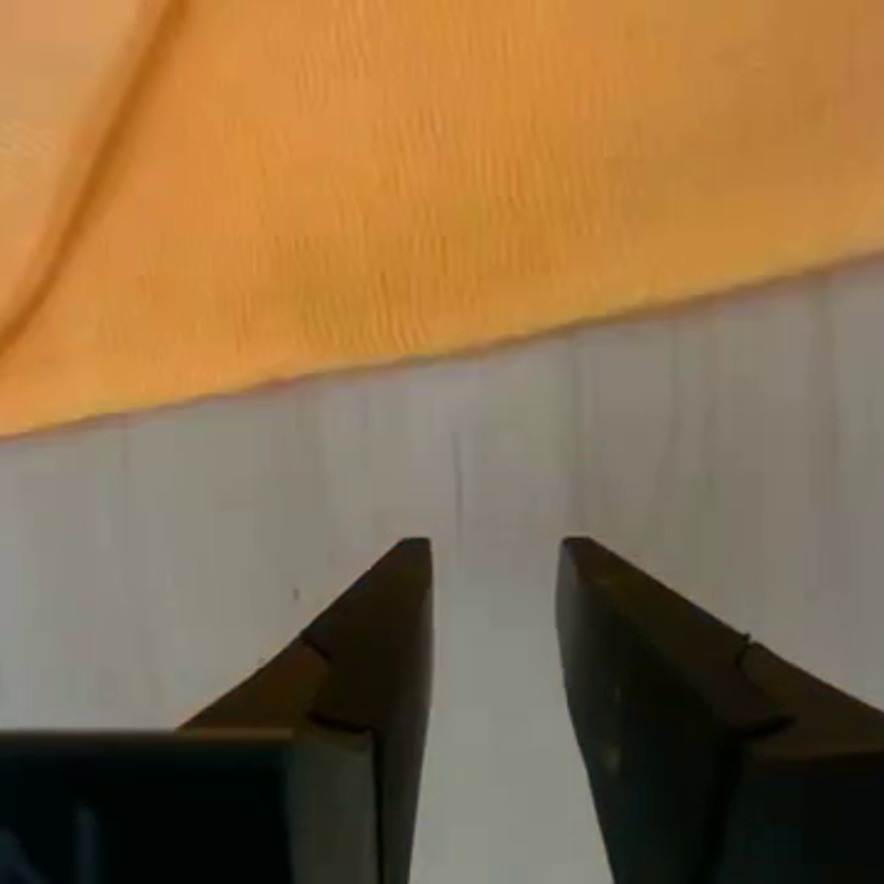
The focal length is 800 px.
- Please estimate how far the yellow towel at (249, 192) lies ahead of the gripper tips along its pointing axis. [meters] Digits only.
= 0.062
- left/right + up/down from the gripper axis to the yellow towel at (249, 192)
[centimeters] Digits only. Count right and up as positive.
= (-4.2, 5.0)
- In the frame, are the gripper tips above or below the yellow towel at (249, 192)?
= below
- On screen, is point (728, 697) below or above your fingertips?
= below
